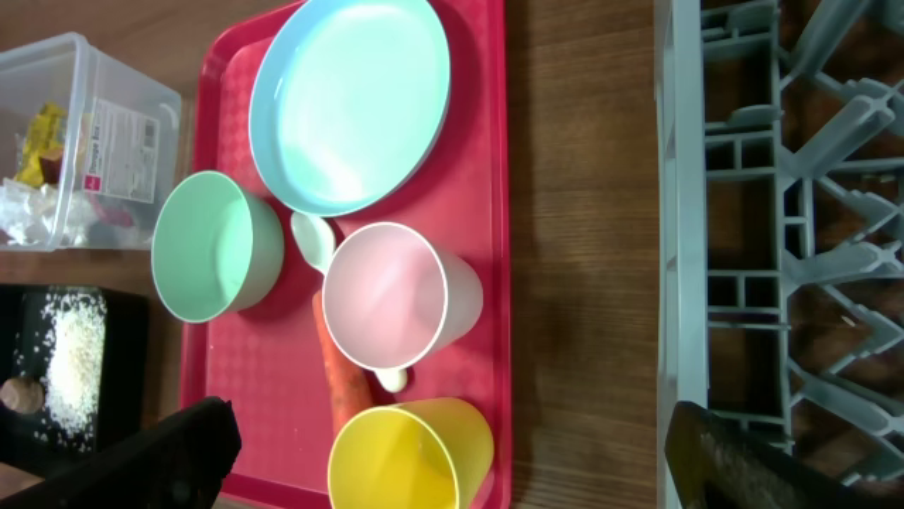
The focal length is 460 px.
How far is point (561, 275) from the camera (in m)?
0.284
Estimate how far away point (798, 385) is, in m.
0.221
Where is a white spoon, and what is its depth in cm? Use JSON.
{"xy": [312, 232], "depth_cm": 35.6}
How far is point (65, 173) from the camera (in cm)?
36.1
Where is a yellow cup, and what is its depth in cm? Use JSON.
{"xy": [413, 447], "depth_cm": 29.4}
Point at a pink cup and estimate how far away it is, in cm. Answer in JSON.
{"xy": [403, 290], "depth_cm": 30.2}
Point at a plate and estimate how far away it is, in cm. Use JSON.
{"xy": [349, 96], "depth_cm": 36.4}
